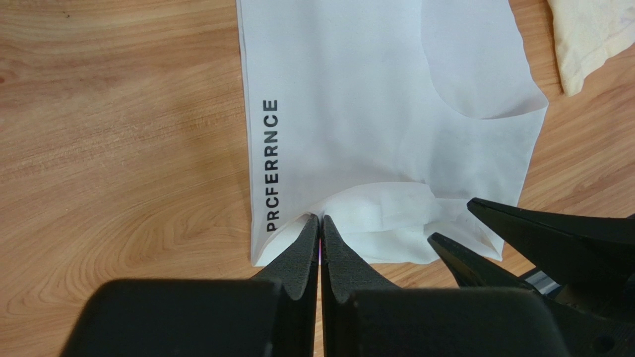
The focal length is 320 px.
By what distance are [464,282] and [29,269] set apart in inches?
9.52

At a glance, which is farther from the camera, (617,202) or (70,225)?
(617,202)

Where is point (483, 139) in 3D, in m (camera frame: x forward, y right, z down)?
(0.243, 0.122, -0.032)

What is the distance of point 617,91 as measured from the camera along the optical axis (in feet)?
0.961

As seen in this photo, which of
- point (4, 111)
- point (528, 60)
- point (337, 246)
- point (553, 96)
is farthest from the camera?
point (553, 96)

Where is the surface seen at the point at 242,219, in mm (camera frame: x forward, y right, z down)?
(192, -48, 23)

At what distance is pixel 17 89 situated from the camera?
0.441 feet

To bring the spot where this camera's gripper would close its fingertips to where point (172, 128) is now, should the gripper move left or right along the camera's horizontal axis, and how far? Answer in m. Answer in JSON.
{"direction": "left", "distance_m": 0.075}

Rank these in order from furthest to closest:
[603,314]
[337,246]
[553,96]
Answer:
[553,96], [603,314], [337,246]

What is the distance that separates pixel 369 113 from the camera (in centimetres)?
20.1

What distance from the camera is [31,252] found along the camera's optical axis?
0.510 ft

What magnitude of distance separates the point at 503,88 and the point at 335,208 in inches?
6.17

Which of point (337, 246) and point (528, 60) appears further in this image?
point (528, 60)

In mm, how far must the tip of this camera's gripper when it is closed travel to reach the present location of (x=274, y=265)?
61

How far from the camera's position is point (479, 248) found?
0.275 metres

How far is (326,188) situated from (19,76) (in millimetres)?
156

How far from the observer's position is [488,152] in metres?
0.249

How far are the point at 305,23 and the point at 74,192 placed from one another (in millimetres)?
143

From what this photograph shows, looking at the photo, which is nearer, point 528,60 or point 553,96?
point 528,60

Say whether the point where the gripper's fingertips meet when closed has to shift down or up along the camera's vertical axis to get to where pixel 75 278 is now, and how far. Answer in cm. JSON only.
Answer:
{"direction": "down", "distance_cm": 3.2}

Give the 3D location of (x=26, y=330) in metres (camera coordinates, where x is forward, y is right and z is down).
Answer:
(0.166, -0.154, 0.078)

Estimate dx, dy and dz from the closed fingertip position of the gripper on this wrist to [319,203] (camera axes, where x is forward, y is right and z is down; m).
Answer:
(0.057, -0.001, -0.005)

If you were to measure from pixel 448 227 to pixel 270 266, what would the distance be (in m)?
0.198

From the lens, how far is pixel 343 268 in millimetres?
87

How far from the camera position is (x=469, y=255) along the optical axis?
0.636 ft

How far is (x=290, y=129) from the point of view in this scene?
18.5 cm

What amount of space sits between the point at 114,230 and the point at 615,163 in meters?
0.446
